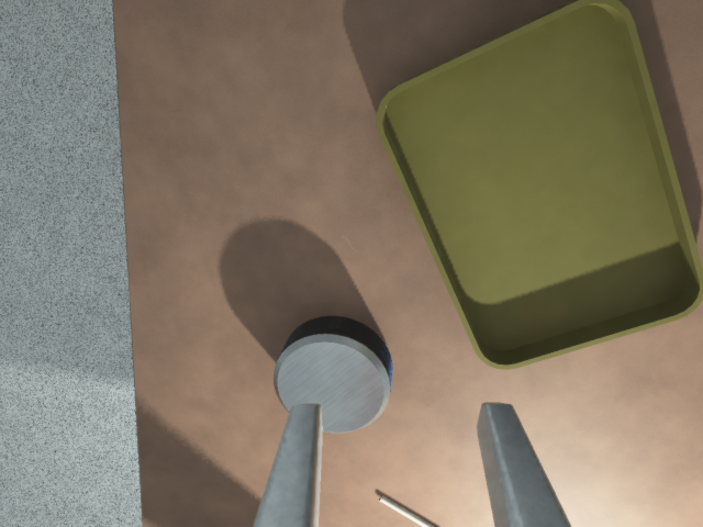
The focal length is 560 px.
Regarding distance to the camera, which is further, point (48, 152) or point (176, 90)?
point (48, 152)

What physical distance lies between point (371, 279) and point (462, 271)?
0.064 m

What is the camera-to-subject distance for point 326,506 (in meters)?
0.493

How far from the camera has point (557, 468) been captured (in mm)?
444

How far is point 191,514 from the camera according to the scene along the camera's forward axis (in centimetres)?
51.9

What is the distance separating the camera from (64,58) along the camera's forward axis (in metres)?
1.078

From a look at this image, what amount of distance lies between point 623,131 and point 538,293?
11.6 cm

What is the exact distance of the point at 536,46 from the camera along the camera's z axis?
326 millimetres

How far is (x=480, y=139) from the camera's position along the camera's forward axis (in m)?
0.351

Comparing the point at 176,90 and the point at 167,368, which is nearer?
the point at 176,90

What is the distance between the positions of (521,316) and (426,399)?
100 mm

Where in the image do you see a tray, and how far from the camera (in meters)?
(546,186), 0.356 meters

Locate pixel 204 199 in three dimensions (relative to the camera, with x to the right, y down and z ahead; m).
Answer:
(-0.103, -0.045, 0.394)

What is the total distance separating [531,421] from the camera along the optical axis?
430mm

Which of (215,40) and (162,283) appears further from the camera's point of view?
(162,283)

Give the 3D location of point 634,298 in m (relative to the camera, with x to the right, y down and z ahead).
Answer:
(0.190, 0.023, 0.377)

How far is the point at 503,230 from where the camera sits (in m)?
0.371

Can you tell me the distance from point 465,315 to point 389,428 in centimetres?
12.9

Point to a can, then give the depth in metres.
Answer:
(335, 372), 0.395 metres
